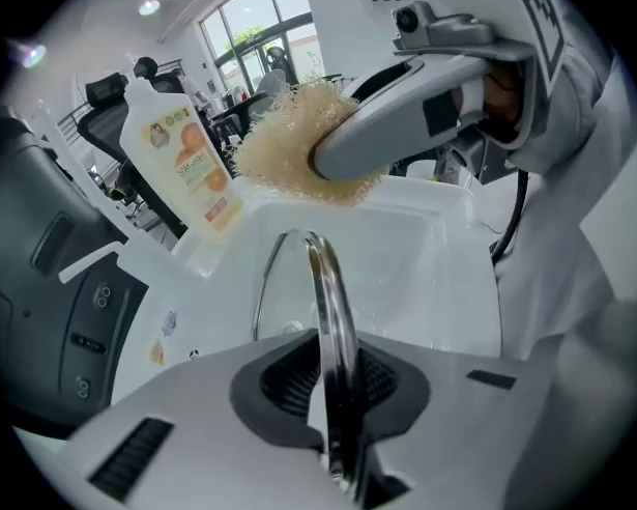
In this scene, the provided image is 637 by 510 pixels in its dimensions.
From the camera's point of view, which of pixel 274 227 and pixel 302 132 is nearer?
pixel 302 132

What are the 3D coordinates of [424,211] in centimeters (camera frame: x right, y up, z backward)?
(15.2, 6.2, -19.5)

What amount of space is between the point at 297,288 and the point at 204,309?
18.4 centimetres

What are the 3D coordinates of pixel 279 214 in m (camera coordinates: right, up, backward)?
(-0.075, 0.078, -0.287)

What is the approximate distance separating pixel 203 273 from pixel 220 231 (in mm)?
71

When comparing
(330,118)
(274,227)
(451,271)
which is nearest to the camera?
(330,118)

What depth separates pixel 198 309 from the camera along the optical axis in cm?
19.4

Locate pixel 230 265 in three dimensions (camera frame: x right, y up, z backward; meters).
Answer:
(-0.146, -0.018, -0.241)

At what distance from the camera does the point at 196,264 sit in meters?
0.23

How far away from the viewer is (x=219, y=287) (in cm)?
22.4

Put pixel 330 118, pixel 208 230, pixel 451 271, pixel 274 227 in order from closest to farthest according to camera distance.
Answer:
pixel 330 118 < pixel 451 271 < pixel 208 230 < pixel 274 227

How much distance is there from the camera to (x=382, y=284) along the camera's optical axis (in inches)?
11.02

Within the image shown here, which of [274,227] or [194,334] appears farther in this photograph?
[274,227]

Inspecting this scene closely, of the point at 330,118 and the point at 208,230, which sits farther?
the point at 208,230

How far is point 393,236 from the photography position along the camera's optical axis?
0.23 meters

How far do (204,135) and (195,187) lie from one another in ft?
0.24

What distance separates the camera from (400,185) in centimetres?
21.0

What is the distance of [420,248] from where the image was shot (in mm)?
216

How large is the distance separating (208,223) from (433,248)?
331 mm

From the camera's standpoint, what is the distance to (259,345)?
7.8cm

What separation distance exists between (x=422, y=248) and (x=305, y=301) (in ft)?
0.80

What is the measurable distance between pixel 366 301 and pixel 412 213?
180 millimetres

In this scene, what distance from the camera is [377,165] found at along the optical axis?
6.8cm
